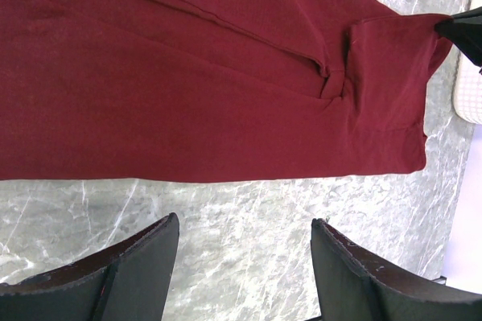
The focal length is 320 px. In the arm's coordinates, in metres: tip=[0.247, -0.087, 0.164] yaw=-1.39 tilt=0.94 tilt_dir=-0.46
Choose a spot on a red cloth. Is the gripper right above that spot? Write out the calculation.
Red cloth: at (170, 86)
Going straight down, the gripper lands at: (135, 181)
Error right in the image ≈ 0.031 m
Error up in the image ≈ 0.081 m
Image right, in the arm's axes = (cos(yaw), sin(yaw)) = (cos(-1.39), sin(-1.39)) = (0.180, -0.984)
Image up, in the arm's axes = (-sin(yaw), cos(yaw)) = (0.984, 0.180)
Move = error right × image right + error up × image up = 0.031 × (0.180, -0.984) + 0.081 × (0.984, 0.180) = (0.085, -0.016) m
Goal = tip + move = (0.247, -0.087) + (0.085, -0.016) = (0.332, -0.103) m
Distance to move = √(0.085² + (-0.016)²) = 0.086 m
Lined up (within 0.02 m)? 0.086 ≥ 0.02, so no
